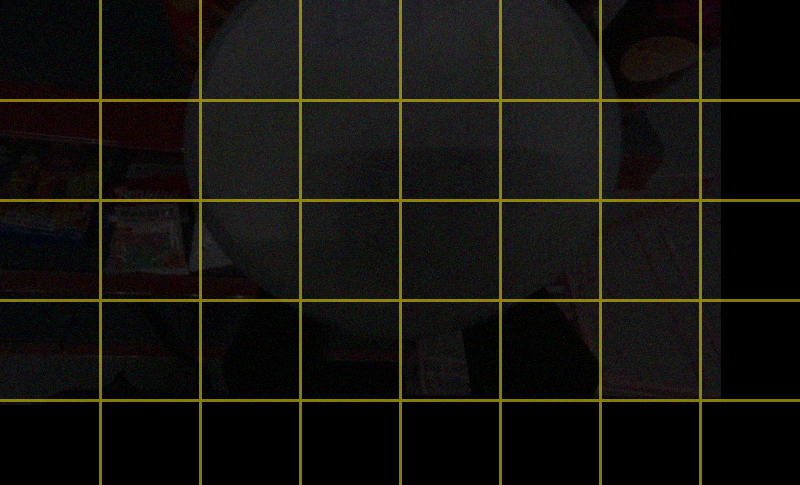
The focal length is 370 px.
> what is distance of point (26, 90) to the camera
25.9 cm
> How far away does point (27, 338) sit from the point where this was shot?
89.1 cm
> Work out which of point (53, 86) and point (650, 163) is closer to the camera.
point (53, 86)
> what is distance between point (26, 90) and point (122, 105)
6.2 cm
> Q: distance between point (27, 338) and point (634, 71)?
125.1 cm
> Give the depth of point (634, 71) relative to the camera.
27.7 cm
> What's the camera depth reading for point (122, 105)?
26.9 cm
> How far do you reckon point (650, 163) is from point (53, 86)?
50.7 cm
